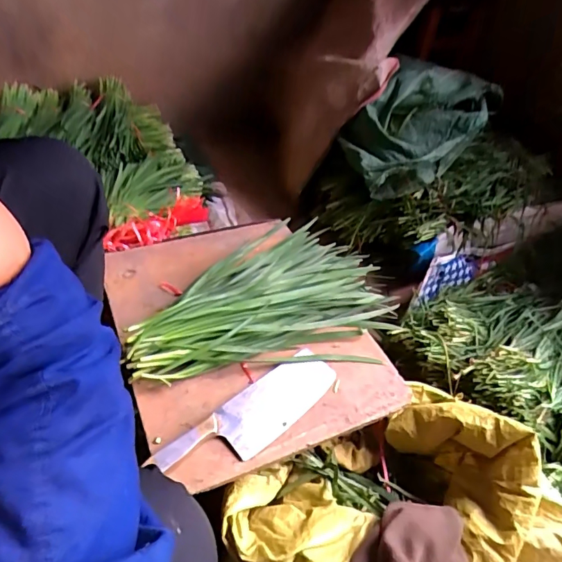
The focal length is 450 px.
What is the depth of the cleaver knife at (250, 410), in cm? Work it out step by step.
Edge pixels: (163, 472), (318, 361)
True span across the line of sight ≈ 23.7 cm
Span in pixels = √((318 − 163)² + (472 − 361)²) = 191 px
Distance = focal length × true span / span in pixels = 450 × 23.7 / 191 = 55.8 cm
